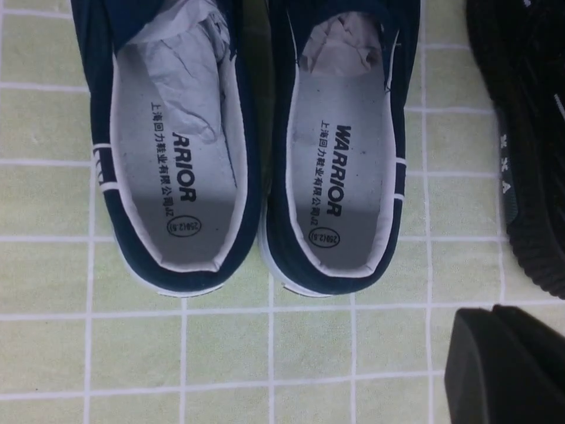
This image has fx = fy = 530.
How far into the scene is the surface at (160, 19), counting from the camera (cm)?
Approximately 24.2 cm.
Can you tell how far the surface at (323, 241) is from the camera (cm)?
Estimated at 25.8 cm.
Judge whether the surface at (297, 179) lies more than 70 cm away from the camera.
No
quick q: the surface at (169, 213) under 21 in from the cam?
Yes
